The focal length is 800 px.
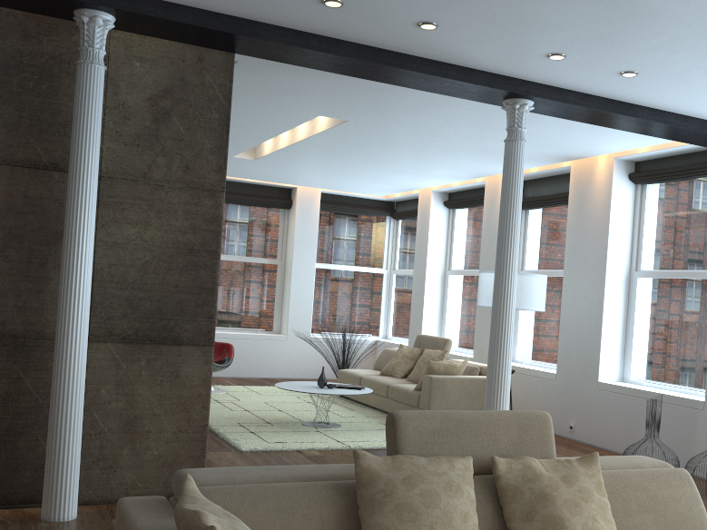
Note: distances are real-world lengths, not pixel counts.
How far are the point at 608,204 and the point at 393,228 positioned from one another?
5718mm

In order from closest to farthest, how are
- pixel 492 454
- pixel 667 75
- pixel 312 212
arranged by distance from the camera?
pixel 492 454 < pixel 667 75 < pixel 312 212

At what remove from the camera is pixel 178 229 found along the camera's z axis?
16.9ft

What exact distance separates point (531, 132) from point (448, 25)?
290 cm

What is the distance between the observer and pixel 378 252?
44.7 ft

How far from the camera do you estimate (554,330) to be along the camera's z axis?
31.1ft

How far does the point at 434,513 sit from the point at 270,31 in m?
3.21

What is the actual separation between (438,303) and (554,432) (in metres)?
3.51

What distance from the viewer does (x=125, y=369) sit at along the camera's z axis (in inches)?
198

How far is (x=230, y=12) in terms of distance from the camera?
15.8ft

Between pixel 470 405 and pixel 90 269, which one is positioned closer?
pixel 90 269

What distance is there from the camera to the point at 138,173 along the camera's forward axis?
5064mm

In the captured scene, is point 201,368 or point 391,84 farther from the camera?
point 391,84

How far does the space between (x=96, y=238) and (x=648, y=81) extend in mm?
3776

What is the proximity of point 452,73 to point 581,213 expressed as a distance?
378 cm

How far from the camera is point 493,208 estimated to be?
10.3m

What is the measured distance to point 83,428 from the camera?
492cm

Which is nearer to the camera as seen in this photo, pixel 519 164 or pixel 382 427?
pixel 519 164

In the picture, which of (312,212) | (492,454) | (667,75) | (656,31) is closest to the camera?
(492,454)

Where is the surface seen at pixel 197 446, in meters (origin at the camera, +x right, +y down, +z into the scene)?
(-1.01, 1.17, 5.19)

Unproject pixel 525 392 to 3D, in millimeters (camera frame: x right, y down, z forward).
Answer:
(2019, 1501, 9356)

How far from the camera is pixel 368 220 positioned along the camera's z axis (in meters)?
13.5

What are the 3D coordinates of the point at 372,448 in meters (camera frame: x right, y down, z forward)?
(0.17, 1.68, 7.29)
